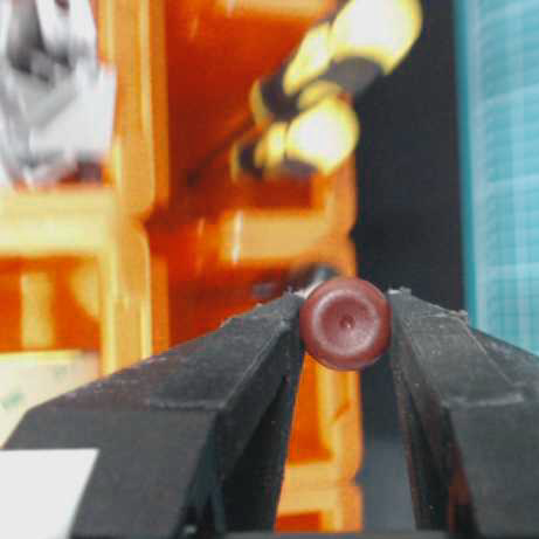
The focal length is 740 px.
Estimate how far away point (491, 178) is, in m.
0.452
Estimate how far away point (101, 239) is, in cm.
25.0
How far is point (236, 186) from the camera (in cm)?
41.2
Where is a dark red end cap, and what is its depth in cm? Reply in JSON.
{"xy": [344, 323], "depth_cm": 14.3}
